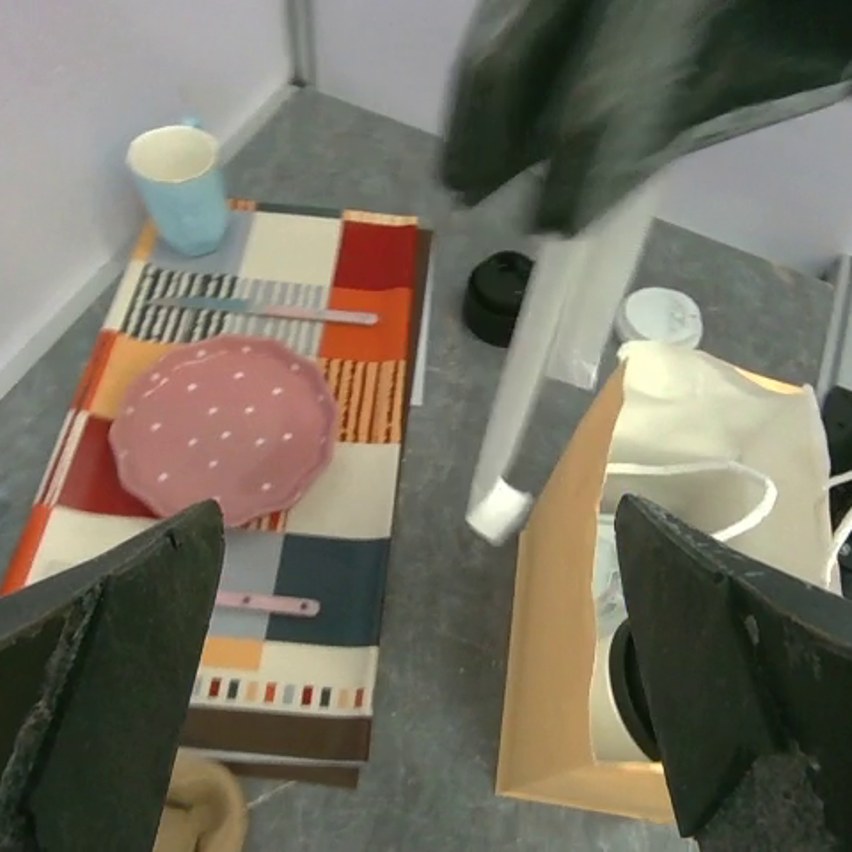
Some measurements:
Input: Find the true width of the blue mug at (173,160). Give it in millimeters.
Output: 79 millimeters
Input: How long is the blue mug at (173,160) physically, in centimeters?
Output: 12.3 centimeters
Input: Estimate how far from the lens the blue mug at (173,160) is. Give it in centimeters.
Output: 68.5 centimeters
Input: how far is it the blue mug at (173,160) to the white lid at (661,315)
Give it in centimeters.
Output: 51.9 centimeters
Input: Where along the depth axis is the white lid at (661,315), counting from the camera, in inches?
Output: 28.6 inches
